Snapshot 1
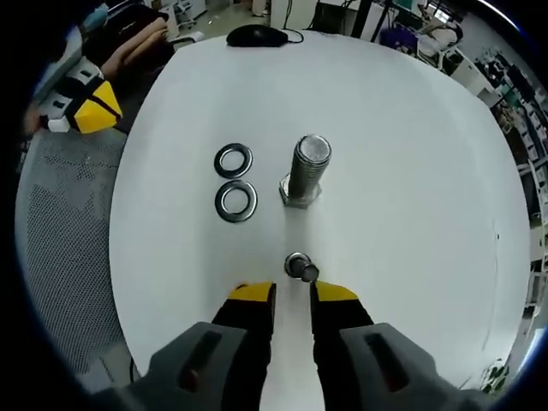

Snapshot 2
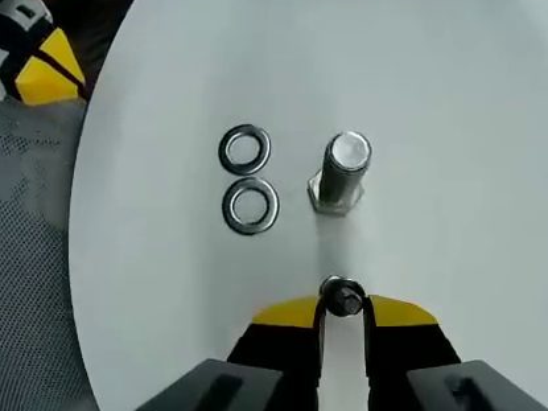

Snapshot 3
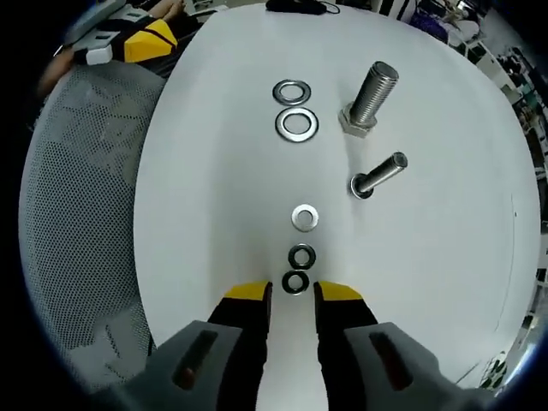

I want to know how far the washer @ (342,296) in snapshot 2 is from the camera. The camera is separated from the washer @ (342,296) in snapshot 2 by 0.124 meters.
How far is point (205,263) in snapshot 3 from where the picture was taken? The camera sees point (205,263) in snapshot 3 at a depth of 0.125 meters.
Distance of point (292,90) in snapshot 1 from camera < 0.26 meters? Yes
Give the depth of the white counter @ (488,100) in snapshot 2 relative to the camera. Along the camera's viewing axis, the white counter @ (488,100) in snapshot 2 is 0.173 meters out.
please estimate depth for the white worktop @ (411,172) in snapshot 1 Relative to the camera, the white worktop @ (411,172) in snapshot 1 sits at a depth of 0.165 meters.
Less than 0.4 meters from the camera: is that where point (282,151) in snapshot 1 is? Yes
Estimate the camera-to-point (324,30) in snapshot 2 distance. The estimated depth of point (324,30) in snapshot 2 from the camera is 0.202 meters.
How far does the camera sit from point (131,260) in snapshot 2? Looking through the camera, point (131,260) in snapshot 2 is about 0.176 meters away.
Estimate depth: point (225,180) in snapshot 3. In camera coordinates, point (225,180) in snapshot 3 has a depth of 0.135 meters.
